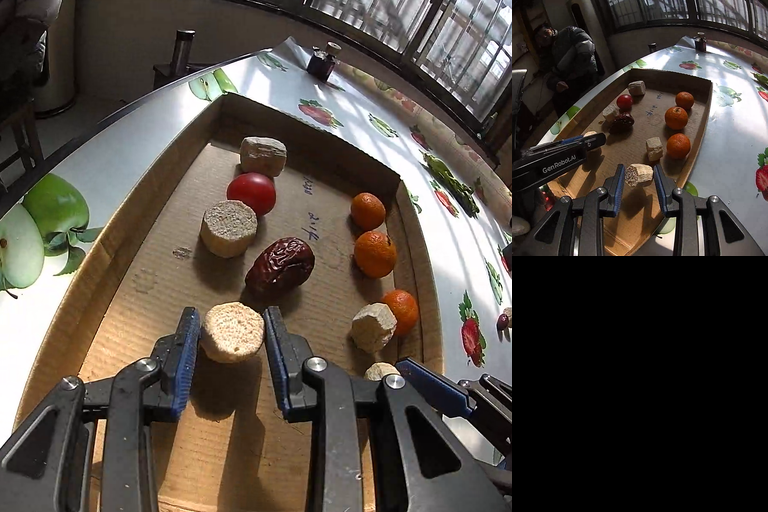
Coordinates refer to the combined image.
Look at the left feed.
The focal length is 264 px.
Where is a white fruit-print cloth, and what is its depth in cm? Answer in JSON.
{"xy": [19, 341], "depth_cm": 9.4}
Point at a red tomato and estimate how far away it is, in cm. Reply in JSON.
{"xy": [251, 192], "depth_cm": 16.3}
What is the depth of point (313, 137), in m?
0.226
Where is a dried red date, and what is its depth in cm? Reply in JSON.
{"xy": [279, 266], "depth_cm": 13.5}
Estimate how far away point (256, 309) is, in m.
0.145
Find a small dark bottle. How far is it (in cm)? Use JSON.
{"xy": [323, 64], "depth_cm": 45.7}
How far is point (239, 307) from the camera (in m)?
0.114
